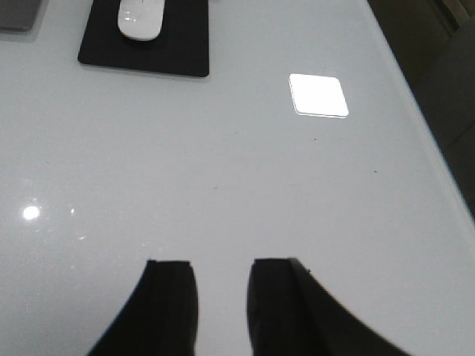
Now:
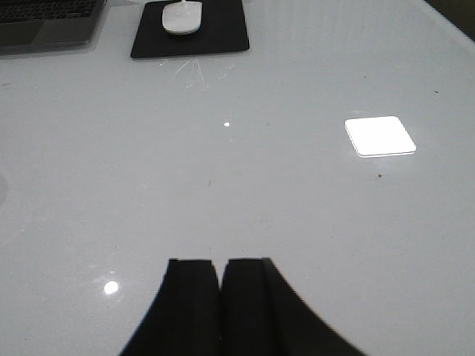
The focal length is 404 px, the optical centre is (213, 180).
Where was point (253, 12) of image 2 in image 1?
[219, 20]
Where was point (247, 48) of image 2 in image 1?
[207, 74]
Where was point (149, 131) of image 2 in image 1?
[93, 179]
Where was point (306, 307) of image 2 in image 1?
on the gripper
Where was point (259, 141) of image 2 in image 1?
[206, 208]
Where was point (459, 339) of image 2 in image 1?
out of view
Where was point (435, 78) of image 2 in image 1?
[378, 152]
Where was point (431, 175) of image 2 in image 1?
[355, 275]
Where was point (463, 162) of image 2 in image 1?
[384, 263]
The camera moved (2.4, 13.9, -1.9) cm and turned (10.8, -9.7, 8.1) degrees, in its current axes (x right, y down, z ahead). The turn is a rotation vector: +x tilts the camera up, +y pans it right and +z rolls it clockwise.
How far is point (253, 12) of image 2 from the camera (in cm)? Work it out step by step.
In image 1: (219, 20)
Lens distortion: small
Corrected for the turn = (219, 20) rotated by (-10.8, 9.7, -8.1) degrees = (269, 97)
Shift in y = 97 - 12 = 85 px
Pixels from centre = 97 - 180 = -83 px
Depth = (focal length · move down - pixels from centre · move ahead) / shift = (404 · 13.9 - (-83) · (-1.9)) / 85 = (5615.6 - 157.7) / 85 = 5457.9 / 85 = 64.2 cm
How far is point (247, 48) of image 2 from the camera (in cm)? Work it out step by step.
In image 1: (207, 74)
Lens distortion: small
Corrected for the turn = (207, 74) rotated by (-10.8, 9.7, -8.1) degrees = (266, 149)
Shift in y = 149 - 48 = 101 px
Pixels from centre = 149 - 180 = -31 px
Depth = (focal length · move down - pixels from centre · move ahead) / shift = (404 · 13.9 - (-31) · (-1.9)) / 101 = (5615.6 - 58.9) / 101 = 5556.7 / 101 = 55.0 cm
